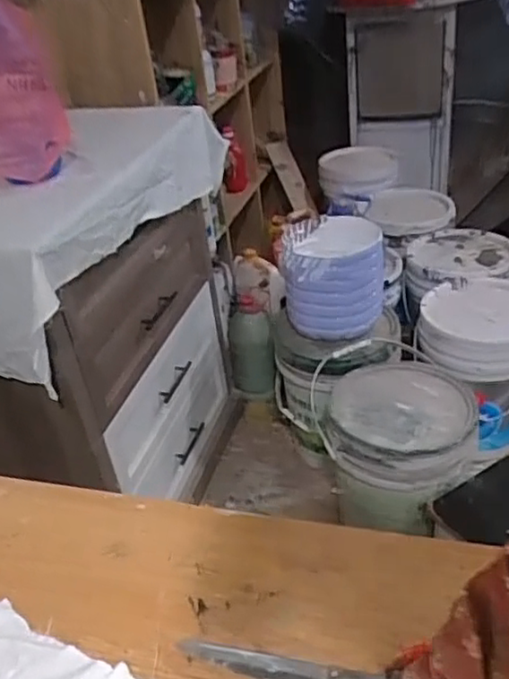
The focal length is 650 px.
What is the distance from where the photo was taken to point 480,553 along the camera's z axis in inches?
18.09

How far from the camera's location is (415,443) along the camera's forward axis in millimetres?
1222

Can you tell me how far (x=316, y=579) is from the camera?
0.460 meters

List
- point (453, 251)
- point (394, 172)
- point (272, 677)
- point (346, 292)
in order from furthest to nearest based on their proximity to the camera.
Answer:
point (394, 172) → point (453, 251) → point (346, 292) → point (272, 677)

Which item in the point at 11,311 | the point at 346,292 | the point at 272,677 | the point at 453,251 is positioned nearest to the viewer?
the point at 272,677

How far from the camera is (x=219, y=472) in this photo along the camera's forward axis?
171.3 centimetres

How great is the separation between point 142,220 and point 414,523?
0.819m

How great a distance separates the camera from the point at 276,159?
2.786 m

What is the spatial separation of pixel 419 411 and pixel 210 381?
0.602 m

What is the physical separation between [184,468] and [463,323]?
2.452 ft

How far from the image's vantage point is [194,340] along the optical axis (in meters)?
1.637

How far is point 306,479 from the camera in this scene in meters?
1.727

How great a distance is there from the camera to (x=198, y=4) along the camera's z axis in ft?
7.765

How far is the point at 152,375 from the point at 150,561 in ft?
3.057

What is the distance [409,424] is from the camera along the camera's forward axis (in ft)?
4.072

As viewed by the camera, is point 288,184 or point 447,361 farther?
point 288,184

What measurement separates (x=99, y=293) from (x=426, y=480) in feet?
2.308

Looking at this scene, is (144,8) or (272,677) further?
(144,8)

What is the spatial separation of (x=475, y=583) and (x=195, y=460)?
1339 mm

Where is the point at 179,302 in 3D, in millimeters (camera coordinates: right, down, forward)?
(-170, -83, 1494)

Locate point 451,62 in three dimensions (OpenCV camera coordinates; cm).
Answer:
(72.8, -102.2, 247.3)

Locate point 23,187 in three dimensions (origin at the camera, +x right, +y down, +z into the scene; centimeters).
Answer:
(-39.4, -25.8, 113.8)

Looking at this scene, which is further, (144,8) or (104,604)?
(144,8)
